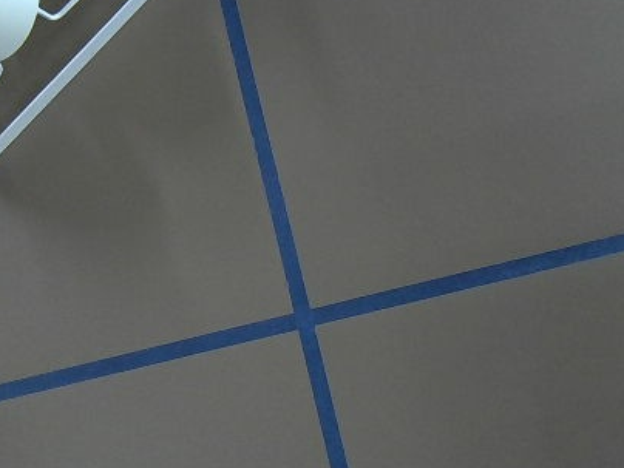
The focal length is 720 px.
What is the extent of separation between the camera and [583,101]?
0.414m

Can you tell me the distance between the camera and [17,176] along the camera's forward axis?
0.447 meters

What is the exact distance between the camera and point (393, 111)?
0.425 metres

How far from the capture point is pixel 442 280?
1.370 feet

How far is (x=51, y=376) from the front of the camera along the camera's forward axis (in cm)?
43.9

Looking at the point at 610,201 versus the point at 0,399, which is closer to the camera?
the point at 610,201

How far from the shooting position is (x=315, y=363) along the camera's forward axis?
42.3 cm

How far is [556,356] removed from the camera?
40.9cm

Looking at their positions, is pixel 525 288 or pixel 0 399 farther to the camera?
pixel 0 399

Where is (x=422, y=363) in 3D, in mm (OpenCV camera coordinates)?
(63, 74, 416)

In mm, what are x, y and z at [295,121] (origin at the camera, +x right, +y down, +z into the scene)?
(-10, -68, 431)

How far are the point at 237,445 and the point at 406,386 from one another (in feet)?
0.344

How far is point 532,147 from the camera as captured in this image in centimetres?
41.6

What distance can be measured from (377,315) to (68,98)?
0.233 m

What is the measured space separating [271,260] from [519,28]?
0.201 meters

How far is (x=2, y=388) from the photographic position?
0.442 m

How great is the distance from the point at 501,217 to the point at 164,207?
0.200 m

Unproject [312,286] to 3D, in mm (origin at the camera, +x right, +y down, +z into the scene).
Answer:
(0, 31, 425)

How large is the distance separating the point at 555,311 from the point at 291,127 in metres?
0.186

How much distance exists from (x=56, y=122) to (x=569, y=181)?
1.023ft

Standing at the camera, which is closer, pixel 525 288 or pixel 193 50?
pixel 525 288
